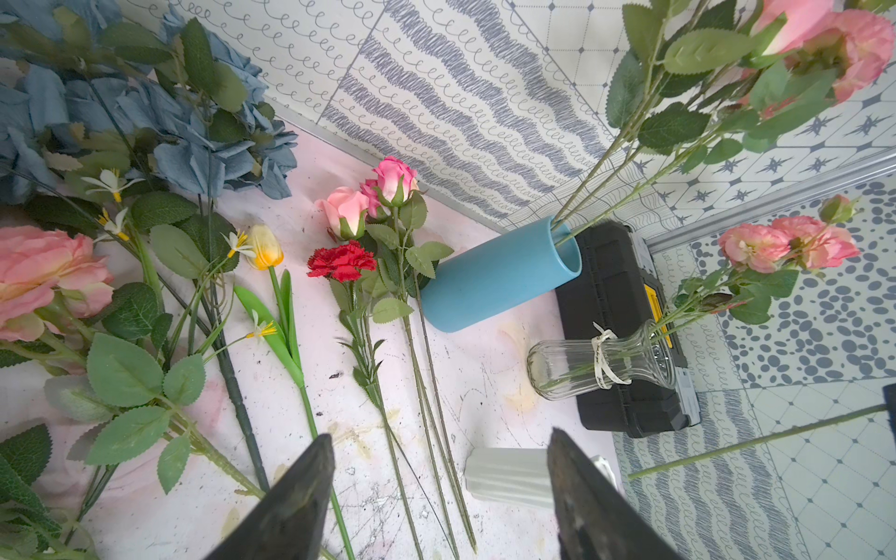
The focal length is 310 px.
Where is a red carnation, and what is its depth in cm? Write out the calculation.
Location: (340, 263)
Edges: (310, 271), (373, 255)
Apparent size = √((373 − 310)² + (271 − 255)²) = 65 px
Actual size ≈ 6.8 cm
Depth = focal length × actual size ÷ apparent size = 310 × 6.8 ÷ 65 = 32.4 cm
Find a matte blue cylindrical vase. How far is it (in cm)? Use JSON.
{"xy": [514, 267], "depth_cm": 35.6}
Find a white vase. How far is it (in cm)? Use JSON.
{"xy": [505, 475], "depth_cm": 37.9}
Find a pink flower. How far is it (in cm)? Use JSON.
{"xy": [754, 246], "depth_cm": 42.3}
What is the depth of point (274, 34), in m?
0.36
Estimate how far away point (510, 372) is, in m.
0.56
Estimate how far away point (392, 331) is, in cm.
42.0
